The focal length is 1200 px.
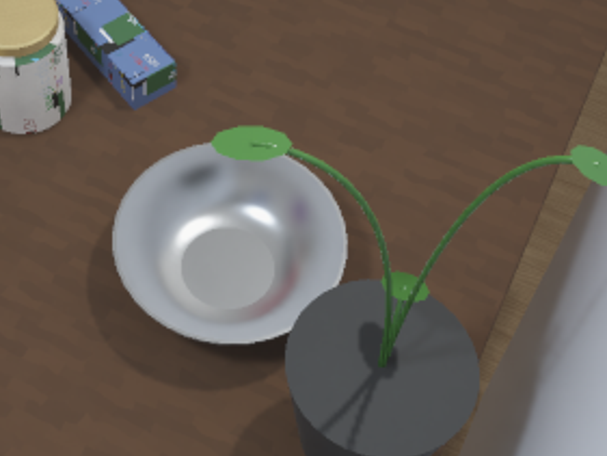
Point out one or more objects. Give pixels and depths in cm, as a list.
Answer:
- jar [18,57]: 96.1 cm
- box [106,31]: 107.0 cm

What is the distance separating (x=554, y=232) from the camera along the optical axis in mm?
2126

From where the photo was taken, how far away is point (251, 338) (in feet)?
3.055

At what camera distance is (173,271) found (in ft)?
3.231

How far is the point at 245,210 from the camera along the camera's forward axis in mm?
1018
